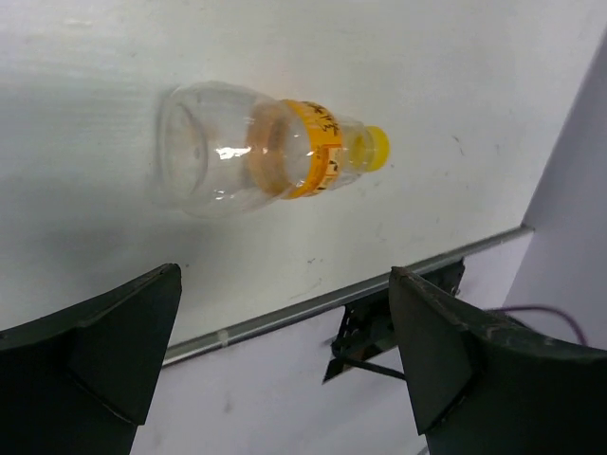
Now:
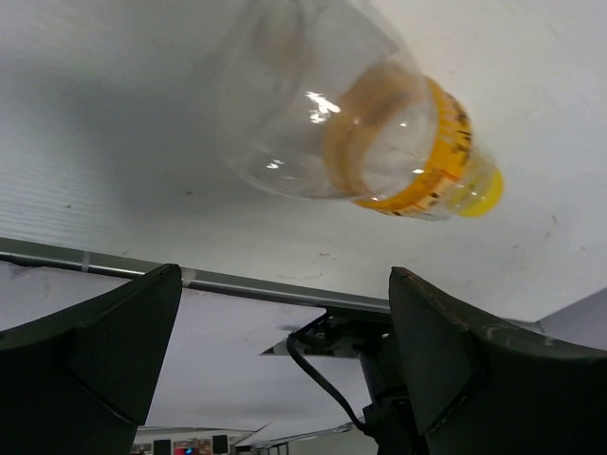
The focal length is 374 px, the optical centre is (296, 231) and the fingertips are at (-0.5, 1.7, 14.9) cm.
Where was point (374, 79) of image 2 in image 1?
[256, 121]
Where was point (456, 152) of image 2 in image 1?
[327, 129]
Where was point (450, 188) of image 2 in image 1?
[339, 152]
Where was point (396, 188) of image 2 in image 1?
[305, 171]
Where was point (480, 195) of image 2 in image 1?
[372, 149]
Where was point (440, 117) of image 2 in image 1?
[302, 116]
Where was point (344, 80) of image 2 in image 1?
[239, 131]
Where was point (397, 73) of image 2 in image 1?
[265, 109]
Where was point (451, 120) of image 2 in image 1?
[312, 114]
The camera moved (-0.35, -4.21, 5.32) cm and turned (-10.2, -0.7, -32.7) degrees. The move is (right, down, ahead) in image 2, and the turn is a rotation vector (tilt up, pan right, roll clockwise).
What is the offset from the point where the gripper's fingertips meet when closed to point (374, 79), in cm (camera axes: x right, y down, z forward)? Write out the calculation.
Same point in image 1: (256, 121)
Lens distortion: small
With the camera's turn undone = (256, 121) rotated by (10.2, 0.7, 32.7) degrees = (348, 44)
Parallax in y = 44 - 79 = -35 px
Pixels from centre = 44 - 231 = -187 px
Depth = (focal length × move down - pixels from centre × move ahead) / parallax = (374 × (-4.21) - (-187) × 5.32) / (-35) = (-1574.54 - (-994.84)) / (-35) = -579.7 / (-35) = 16.6 cm
Right of the camera = (x - centre x) × depth / focal length = (374 - 296) × 16.6 / 374 = 3.5 cm
Down from the camera = (y - centre y) × depth / focal length = (79 - 231) × 16.6 / 374 = -6.7 cm
Offset = (right, down, depth) - fingertips = (3.5, -6.7, 16.6) - (-0.5, 1.7, 14.9) = (4.0, -8.4, 1.7) cm
Between the fingers? no
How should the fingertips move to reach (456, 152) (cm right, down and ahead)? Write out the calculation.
Same point in image 1: (327, 129)
Lens distortion: small
With the camera's turn undone = (327, 129) rotated by (10.2, 0.7, 32.7) degrees = (406, 94)
Parallax in y = 94 - 152 = -58 px
Pixels from centre = 94 - 231 = -137 px
Depth = (focal length × move down - pixels from centre × move ahead) / parallax = (374 × (-4.21) - (-137) × 5.32) / (-58) = (-1574.54 - (-728.84)) / (-58) = -845.7 / (-58) = 14.6 cm
Right of the camera = (x - centre x) × depth / focal length = (456 - 296) × 14.6 / 374 = 6.2 cm
Down from the camera = (y - centre y) × depth / focal length = (152 - 231) × 14.6 / 374 = -3.1 cm
Offset = (right, down, depth) - fingertips = (6.2, -3.1, 14.6) - (-0.5, 1.7, 14.9) = (6.7, -4.8, -0.3) cm
Between the fingers? no
